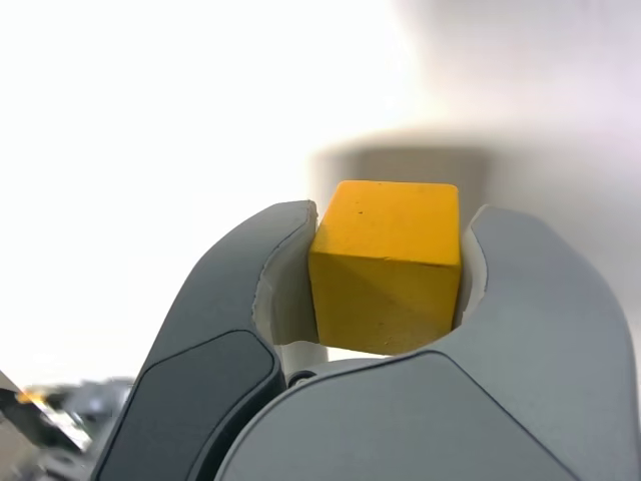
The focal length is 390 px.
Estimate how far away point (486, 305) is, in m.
0.070
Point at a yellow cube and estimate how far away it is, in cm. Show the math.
Position in the image: (386, 267)
Endpoints: (308, 267), (461, 267)
Size in the image = 461 - 308 = 153 px
Actual size ≈ 3.9 cm
Depth = focal length × actual size / size in the image = 390 × 3.9 / 153 = 9.9 cm
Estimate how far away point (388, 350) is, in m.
0.114
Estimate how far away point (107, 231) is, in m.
0.244
